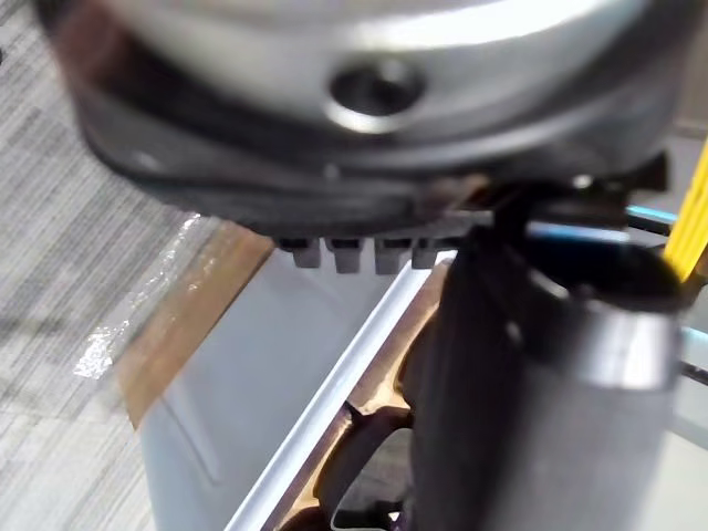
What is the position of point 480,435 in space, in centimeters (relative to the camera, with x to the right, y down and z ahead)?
(1.7, 2.3, 4.9)

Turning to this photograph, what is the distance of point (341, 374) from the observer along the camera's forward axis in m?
0.365

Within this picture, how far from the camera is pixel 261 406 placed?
40.3cm

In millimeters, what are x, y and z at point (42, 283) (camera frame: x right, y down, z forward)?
(-588, 3, 587)

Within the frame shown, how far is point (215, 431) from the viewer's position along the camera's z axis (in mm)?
427

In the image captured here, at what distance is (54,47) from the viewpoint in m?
0.042

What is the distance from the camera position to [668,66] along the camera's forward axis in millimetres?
40

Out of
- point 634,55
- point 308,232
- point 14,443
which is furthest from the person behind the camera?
point 14,443

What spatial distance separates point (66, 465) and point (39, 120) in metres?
0.767

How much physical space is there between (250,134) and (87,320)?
84.1 centimetres

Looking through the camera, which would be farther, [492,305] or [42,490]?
[42,490]

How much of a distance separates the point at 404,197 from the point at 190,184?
0.033 m

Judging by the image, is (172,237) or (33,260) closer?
(33,260)

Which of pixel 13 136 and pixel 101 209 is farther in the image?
pixel 101 209

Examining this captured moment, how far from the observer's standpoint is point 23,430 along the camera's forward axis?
0.669 metres

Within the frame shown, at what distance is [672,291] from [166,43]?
0.070 m

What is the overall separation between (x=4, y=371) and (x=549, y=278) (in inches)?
36.05

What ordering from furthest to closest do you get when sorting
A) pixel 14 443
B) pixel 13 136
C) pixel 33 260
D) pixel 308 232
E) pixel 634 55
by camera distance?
pixel 14 443, pixel 33 260, pixel 13 136, pixel 308 232, pixel 634 55

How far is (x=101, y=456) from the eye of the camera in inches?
32.41

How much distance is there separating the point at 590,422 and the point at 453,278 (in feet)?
0.095

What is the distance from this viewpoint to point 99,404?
29.96 inches

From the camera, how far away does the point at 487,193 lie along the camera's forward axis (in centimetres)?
5.1

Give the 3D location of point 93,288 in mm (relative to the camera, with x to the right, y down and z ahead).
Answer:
(-543, 12, 648)
